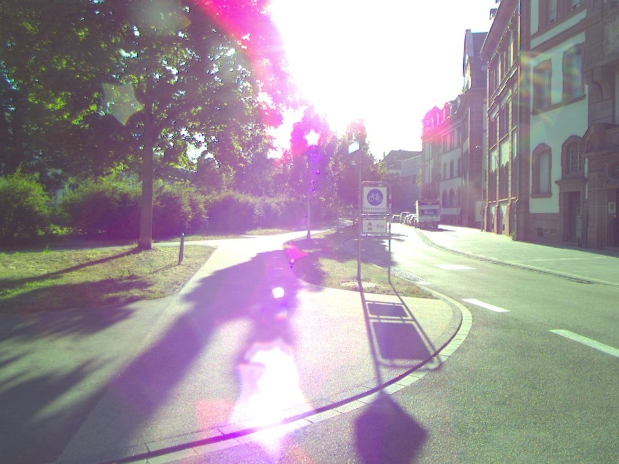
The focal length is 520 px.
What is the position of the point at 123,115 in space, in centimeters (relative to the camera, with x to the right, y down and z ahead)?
(-485, -292, 1345)

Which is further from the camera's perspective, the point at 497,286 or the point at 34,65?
the point at 34,65

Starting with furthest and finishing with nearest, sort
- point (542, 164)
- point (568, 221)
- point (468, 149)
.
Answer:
1. point (468, 149)
2. point (542, 164)
3. point (568, 221)

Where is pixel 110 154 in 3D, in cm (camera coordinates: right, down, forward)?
(-644, -242, 1681)

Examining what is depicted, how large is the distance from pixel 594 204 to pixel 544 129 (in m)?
6.24

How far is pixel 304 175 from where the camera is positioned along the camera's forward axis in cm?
2576

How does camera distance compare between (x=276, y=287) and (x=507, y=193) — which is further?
(x=507, y=193)

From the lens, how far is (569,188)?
25.8 meters

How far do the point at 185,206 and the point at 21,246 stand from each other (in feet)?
36.7

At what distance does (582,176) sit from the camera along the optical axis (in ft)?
79.0

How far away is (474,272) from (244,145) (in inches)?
367

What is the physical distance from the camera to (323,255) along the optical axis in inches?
617

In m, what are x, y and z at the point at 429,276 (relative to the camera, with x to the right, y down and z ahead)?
(2.91, 1.01, 12.76)

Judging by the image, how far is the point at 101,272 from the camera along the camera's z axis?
10.3m

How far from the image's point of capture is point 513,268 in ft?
47.2

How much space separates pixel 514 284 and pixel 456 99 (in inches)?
2668

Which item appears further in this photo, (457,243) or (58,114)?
(457,243)

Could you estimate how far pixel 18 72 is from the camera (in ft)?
47.2

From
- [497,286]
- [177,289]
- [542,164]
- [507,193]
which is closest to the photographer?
[177,289]

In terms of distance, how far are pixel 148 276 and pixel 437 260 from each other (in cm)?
939

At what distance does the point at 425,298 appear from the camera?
361 inches

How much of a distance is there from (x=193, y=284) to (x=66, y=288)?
201cm

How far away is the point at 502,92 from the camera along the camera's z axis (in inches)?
1452
